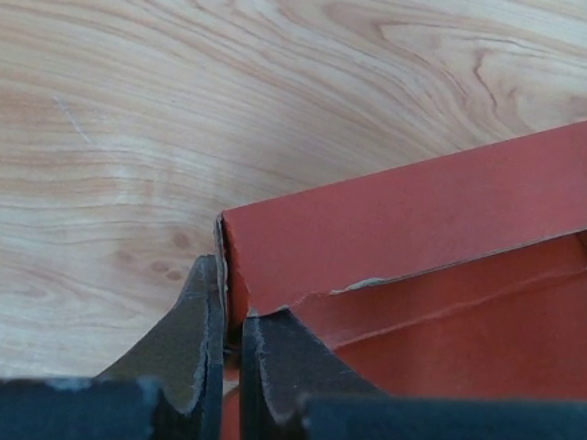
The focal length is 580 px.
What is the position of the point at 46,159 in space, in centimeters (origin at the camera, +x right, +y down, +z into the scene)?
(-8.0, -2.0, 17.9)

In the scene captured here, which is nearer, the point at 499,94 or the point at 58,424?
the point at 58,424

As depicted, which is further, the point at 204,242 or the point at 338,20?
the point at 338,20

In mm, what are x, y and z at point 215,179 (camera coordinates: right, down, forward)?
(-26, -14, 191)

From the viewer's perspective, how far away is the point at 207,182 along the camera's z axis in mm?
190

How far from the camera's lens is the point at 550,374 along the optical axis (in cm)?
18.8

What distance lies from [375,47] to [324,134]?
0.041m

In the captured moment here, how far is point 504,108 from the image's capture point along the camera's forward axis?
0.222 meters

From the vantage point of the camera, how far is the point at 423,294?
0.600 ft

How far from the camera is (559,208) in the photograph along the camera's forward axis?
11.4 cm

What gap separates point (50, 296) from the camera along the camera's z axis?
6.74 inches

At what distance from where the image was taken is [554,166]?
118 mm

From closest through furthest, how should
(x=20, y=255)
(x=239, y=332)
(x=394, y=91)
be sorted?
(x=239, y=332) < (x=20, y=255) < (x=394, y=91)

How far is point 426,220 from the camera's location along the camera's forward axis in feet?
0.364

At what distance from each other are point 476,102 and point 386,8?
4.9 centimetres

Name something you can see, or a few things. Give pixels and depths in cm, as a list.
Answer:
- paper box (490, 192): 11.5 cm

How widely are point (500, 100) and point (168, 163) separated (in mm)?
126

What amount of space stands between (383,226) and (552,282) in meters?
0.105
